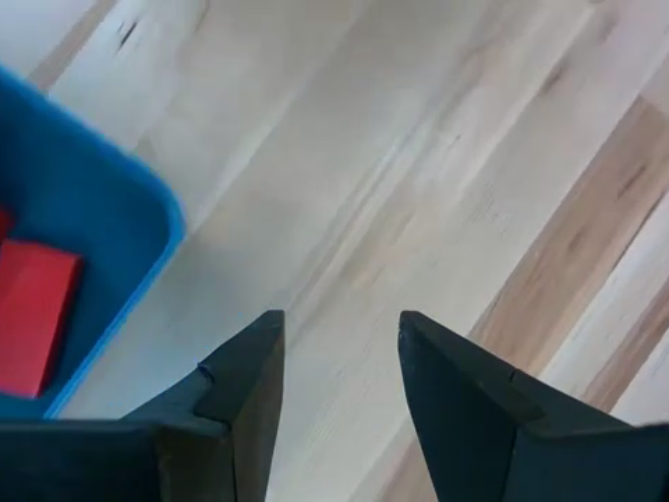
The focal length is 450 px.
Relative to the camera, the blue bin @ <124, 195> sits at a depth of 199mm.
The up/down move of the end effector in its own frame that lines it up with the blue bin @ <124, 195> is 12mm up.
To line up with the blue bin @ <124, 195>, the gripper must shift left.
